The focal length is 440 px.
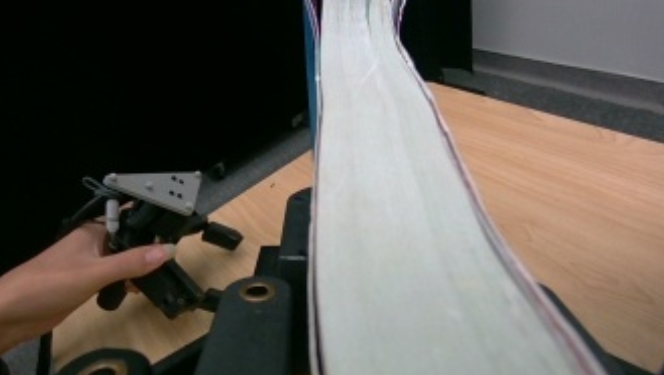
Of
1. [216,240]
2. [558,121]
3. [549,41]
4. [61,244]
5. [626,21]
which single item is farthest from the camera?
[549,41]

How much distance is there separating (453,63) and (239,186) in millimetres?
923

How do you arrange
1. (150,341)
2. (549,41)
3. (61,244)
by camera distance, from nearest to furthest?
(61,244) < (150,341) < (549,41)

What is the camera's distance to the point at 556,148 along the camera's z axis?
1.580ft

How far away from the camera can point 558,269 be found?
1.201ft

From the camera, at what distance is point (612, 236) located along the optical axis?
0.376 m

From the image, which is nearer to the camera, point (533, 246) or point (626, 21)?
point (533, 246)

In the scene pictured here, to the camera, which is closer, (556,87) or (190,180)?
(190,180)

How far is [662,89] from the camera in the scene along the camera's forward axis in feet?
4.552

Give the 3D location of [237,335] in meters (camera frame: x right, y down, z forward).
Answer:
(-0.014, 0.023, 0.066)

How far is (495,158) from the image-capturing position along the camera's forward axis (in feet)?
1.622

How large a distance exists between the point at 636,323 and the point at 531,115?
290 millimetres

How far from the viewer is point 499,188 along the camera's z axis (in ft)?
1.500

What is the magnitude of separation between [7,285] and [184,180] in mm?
157

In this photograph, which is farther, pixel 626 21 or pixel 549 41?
pixel 549 41

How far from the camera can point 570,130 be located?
499mm

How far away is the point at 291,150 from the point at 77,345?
4.467 feet

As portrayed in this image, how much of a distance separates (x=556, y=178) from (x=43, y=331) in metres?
0.492

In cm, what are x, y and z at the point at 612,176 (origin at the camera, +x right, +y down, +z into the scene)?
(27.2, -1.1, 42.8)

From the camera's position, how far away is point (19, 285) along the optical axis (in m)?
0.332

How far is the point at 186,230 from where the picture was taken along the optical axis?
435 millimetres

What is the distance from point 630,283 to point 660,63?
1365 millimetres

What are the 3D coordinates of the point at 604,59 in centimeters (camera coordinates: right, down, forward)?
(90.8, -42.7, 147.5)
